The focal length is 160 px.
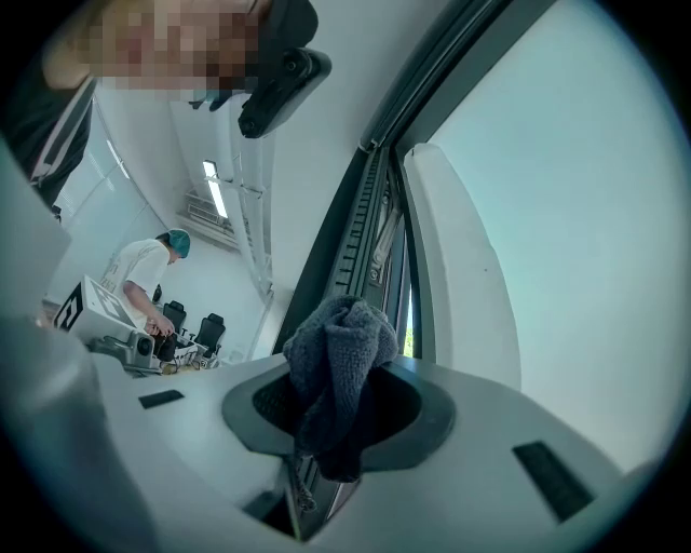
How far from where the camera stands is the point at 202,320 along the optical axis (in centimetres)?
275.8

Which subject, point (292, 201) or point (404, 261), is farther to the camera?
point (292, 201)

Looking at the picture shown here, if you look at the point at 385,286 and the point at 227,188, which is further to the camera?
the point at 227,188

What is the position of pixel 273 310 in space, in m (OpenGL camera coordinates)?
(-1.224, -0.679, -2.676)

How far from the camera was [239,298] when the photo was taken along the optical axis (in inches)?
129.54

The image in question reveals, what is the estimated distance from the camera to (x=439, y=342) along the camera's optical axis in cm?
15.5

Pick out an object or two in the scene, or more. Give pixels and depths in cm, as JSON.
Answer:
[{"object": "frame channel", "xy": [366, 217], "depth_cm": 19.3}, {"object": "cloth", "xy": [339, 356], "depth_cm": 6.4}]

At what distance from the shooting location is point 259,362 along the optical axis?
2.95 inches

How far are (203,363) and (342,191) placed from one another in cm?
178.6

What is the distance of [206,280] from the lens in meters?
3.124

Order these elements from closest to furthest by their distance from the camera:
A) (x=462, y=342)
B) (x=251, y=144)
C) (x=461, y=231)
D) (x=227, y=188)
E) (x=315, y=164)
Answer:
(x=462, y=342) → (x=461, y=231) → (x=315, y=164) → (x=251, y=144) → (x=227, y=188)

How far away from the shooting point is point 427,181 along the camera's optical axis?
0.254 metres

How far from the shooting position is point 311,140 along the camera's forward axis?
41.0 cm

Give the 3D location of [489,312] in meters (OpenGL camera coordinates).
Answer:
(0.145, -0.041, -0.128)

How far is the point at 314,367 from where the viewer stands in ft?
0.219

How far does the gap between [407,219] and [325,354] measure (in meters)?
0.211

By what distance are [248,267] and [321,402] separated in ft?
8.505

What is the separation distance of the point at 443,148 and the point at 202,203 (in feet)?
14.105
